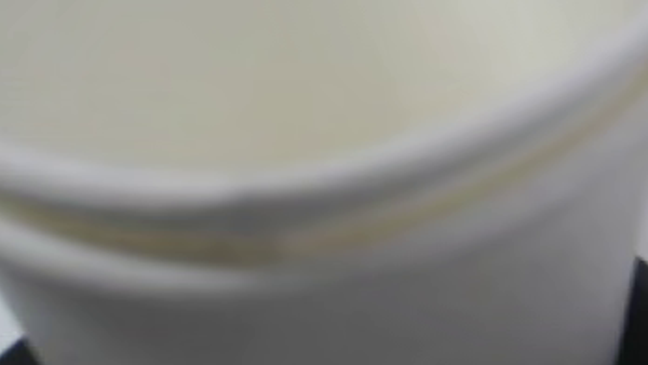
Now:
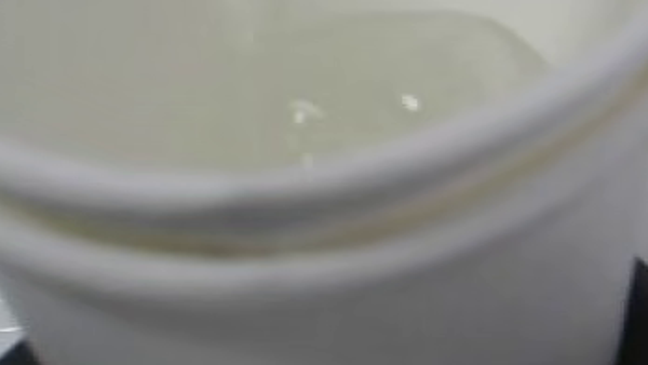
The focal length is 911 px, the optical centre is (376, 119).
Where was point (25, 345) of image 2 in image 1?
on the gripper
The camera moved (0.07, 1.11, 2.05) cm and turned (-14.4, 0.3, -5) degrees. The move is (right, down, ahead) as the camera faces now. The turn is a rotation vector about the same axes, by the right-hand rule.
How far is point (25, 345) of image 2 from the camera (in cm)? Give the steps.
In image 1: it moves with the camera, so can't triangulate
Depth by eye ≈ 9.4 cm
